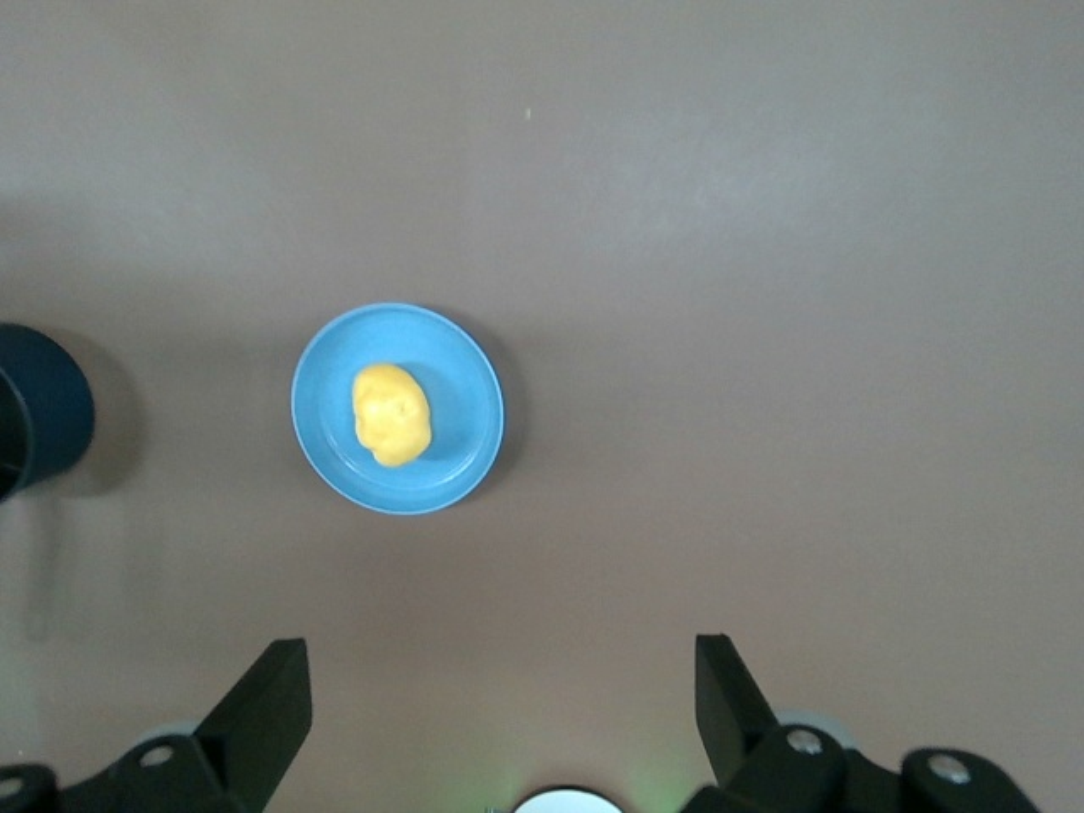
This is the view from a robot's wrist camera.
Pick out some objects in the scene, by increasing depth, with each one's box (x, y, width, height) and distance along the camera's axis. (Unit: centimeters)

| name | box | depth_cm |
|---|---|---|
| yellow clay lump | [352, 364, 80, 103] | 56.1 |
| dark blue cup | [0, 324, 95, 177] | 58.2 |
| blue plate | [291, 303, 212, 212] | 59.3 |

